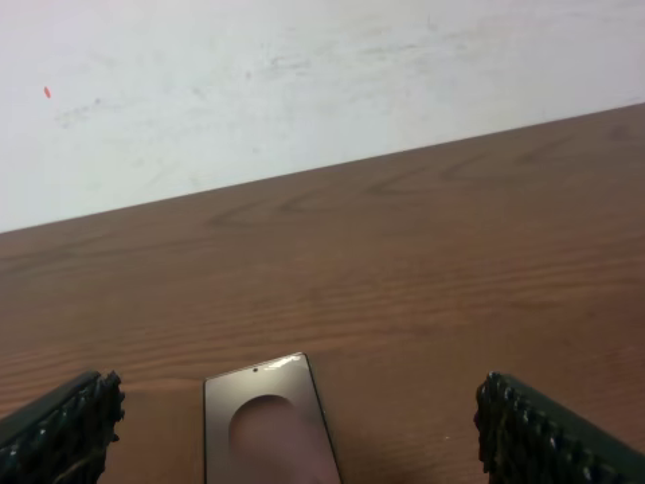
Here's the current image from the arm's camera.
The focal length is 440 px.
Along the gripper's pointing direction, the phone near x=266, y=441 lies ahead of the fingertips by 11.7 centimeters.
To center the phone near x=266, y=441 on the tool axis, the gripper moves 1.9 centimeters left and 15.7 centimeters down.
